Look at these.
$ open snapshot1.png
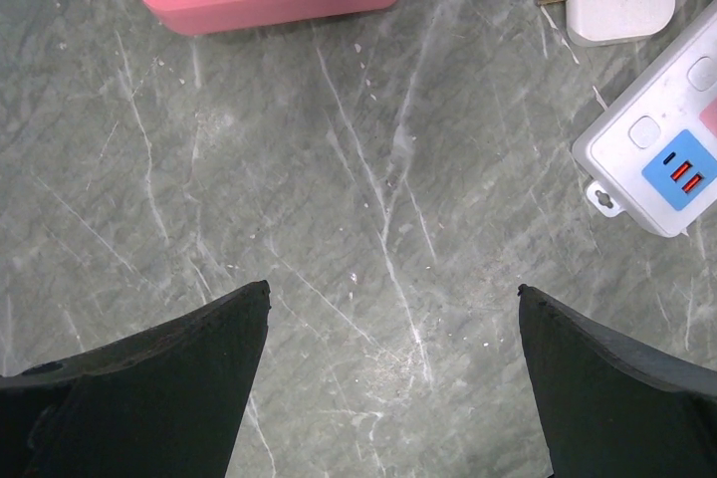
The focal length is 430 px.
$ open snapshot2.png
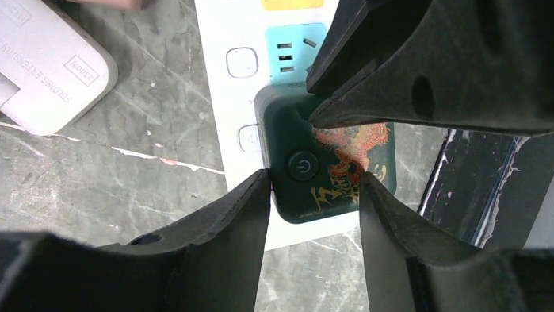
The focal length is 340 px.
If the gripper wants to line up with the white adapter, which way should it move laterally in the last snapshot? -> left
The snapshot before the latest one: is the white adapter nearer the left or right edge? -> right
